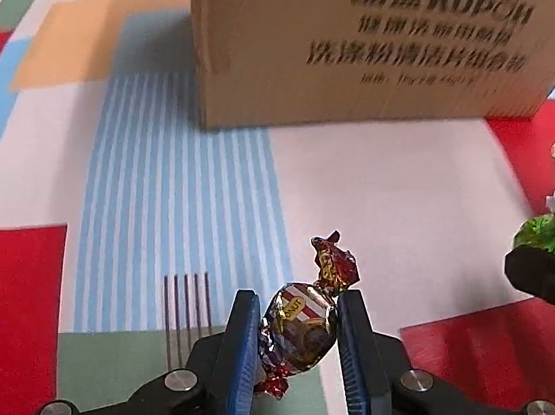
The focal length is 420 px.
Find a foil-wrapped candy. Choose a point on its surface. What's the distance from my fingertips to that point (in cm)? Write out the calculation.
Where the fingertips would meet: at (296, 306), depth ~ 13.1 cm
Foil-wrapped candy: at (296, 334), depth ~ 11.0 cm
Forward = object depth - fingertip depth = 11.0 - 13.1 = -2.1 cm
Right of the fingertips ~ 0.0 cm
Down from the fingertips ~ 0.3 cm
Distance = sqrt(forward**2 + right**2 + down**2) = sqrt((-2.1)**2 + 0.0**2 + 0.3**2) = 2.1 cm
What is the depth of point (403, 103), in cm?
23.2
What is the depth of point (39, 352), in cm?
14.6
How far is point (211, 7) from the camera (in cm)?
15.8
